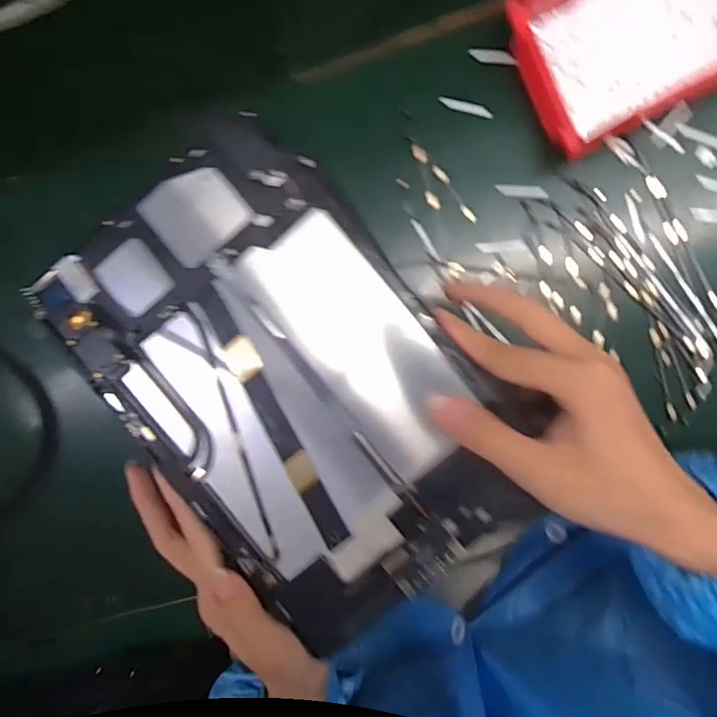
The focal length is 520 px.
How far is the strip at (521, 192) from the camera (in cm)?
37.0
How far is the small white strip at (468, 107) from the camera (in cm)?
37.0
